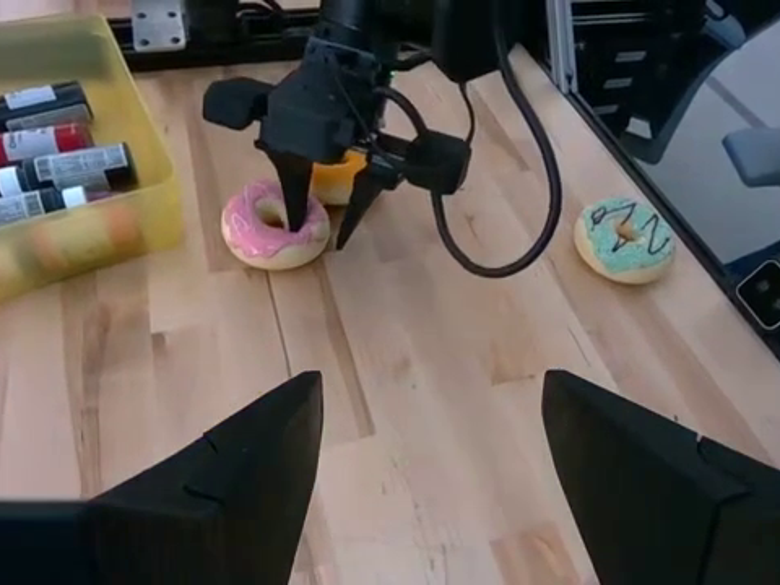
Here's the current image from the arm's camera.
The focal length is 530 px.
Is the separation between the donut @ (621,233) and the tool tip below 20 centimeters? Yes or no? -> no
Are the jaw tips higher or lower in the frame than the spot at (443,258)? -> lower
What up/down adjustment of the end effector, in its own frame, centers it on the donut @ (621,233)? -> down 4.1 centimeters
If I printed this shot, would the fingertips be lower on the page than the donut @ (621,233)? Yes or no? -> yes
